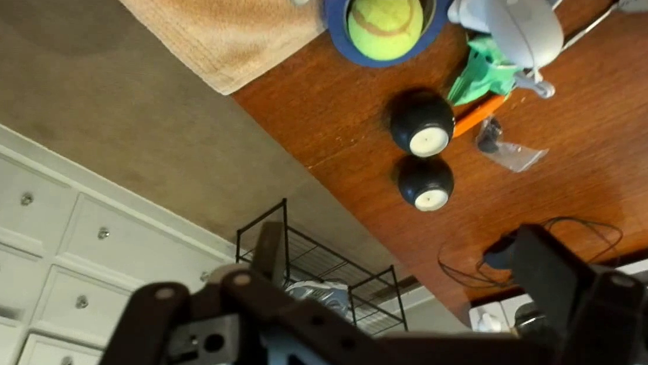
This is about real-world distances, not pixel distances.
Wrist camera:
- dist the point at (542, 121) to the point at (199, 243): 1.5 metres
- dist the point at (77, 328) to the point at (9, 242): 0.3 metres
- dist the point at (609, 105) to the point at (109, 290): 1.4 metres
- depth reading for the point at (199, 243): 1.8 metres
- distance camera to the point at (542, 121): 0.5 metres
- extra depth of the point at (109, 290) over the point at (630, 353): 1.3 metres
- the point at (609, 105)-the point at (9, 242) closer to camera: the point at (609, 105)
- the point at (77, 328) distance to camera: 1.2 metres
